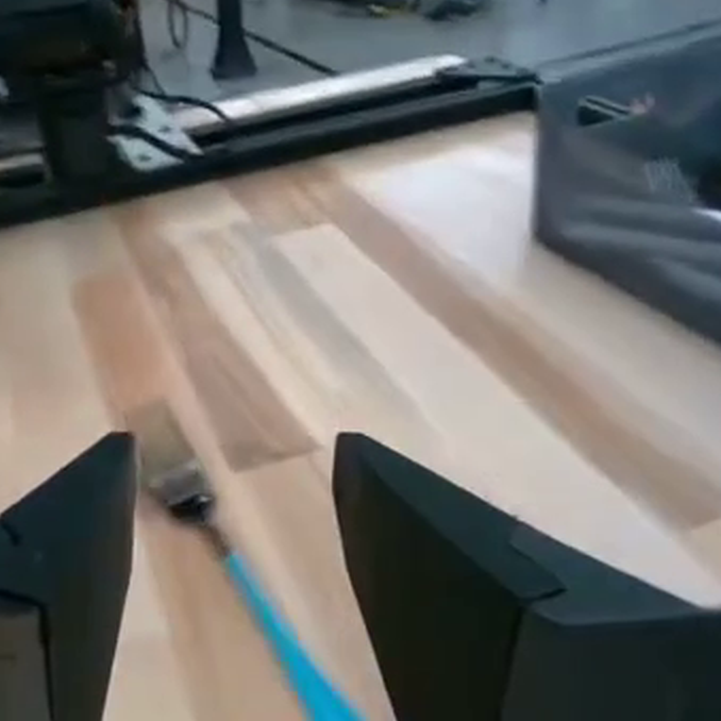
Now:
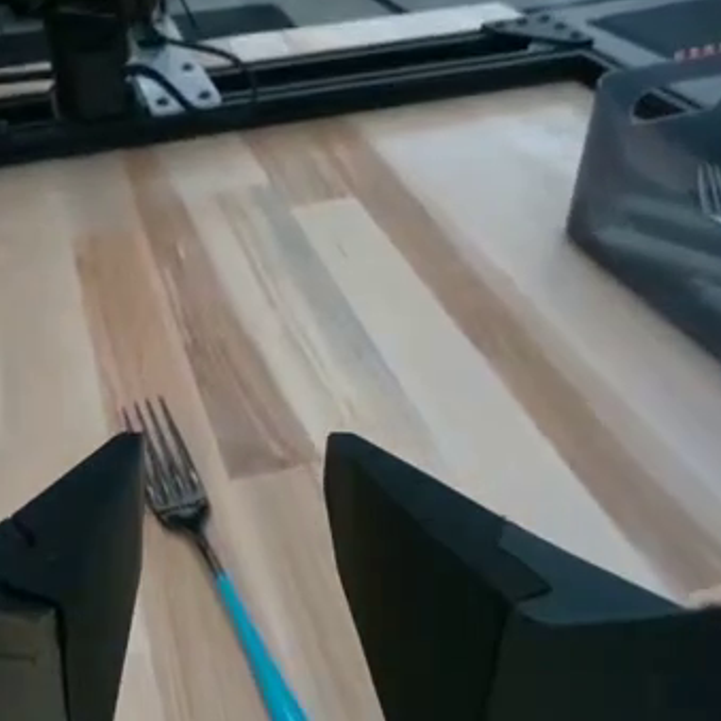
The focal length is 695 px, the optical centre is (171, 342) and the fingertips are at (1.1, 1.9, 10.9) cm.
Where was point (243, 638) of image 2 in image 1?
[255, 608]
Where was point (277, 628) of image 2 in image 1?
[288, 598]
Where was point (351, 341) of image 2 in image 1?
[339, 343]
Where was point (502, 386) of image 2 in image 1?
[486, 368]
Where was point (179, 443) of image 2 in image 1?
[184, 446]
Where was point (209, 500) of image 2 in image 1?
[214, 492]
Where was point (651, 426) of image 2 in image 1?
[633, 391]
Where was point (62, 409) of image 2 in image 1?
[68, 427]
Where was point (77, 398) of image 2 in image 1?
[82, 417]
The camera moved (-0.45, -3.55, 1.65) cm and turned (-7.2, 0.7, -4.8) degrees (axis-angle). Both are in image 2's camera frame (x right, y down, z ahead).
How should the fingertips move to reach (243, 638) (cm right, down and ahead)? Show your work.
Match in image 1: (255, 608)
Lens distortion: small
With the camera's turn undone = (255, 608) rotated by (7.2, -0.7, 4.8) degrees = (225, 517)
Parallax in y = 517 - 638 = -121 px
Pixels from centre = 517 - 342 = 175 px
Depth = (focal length * move down - pixels from centre * move ahead) / parallax = (695 * (-3.55) - 175 * 1.65) / (-121) = (-2467.25 - 288.75) / (-121) = -2756 / (-121) = 22.8 cm
Right of the camera = (x - centre x) * depth / focal length = (243 - 171) * 22.8 / 695 = 2.4 cm
Down from the camera = (y - centre y) * depth / focal length = (638 - 342) * 22.8 / 695 = 9.7 cm
Offset = (right, down, depth) - fingertips = (2.4, 9.7, 22.8) - (1.1, 1.9, 10.9) = (1.3, 7.8, 11.9) cm
Between the fingers? no
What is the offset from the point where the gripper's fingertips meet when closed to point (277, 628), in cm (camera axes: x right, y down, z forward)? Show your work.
Match in image 1: (288, 598)
Lens distortion: small
With the camera's turn undone = (288, 598) rotated by (7.2, -0.7, 4.8) degrees = (258, 511)
Parallax in y = 511 - 628 = -117 px
Pixels from centre = 511 - 342 = 169 px
Depth = (focal length * move down - pixels from centre * move ahead) / parallax = (695 * (-3.55) - 169 * 1.65) / (-117) = (-2467.25 - 278.85) / (-117) = -2746.1 / (-117) = 23.5 cm
Right of the camera = (x - centre x) * depth / focal length = (277 - 171) * 23.5 / 695 = 3.6 cm
Down from the camera = (y - centre y) * depth / focal length = (628 - 342) * 23.5 / 695 = 9.7 cm
Offset = (right, down, depth) - fingertips = (3.6, 9.7, 23.5) - (1.1, 1.9, 10.9) = (2.5, 7.8, 12.6) cm
Between the fingers? no
